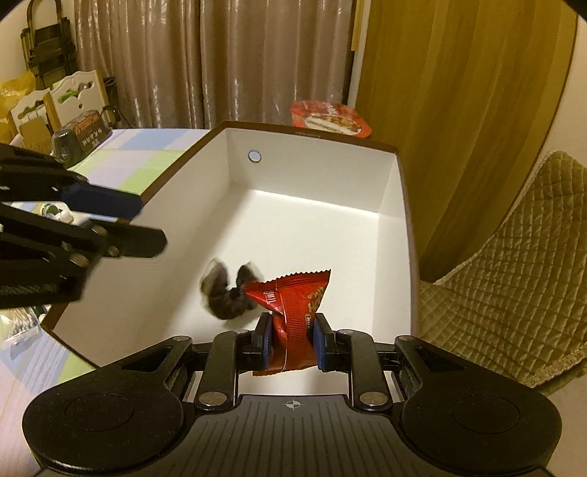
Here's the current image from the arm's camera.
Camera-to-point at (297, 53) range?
1062 millimeters
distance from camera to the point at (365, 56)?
427 millimeters
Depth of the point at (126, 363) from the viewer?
66 millimeters
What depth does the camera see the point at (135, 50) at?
1072 millimeters
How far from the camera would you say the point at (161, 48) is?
1077 millimeters
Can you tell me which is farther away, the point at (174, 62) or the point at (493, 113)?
the point at (174, 62)
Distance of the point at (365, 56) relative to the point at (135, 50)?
1479 millimeters
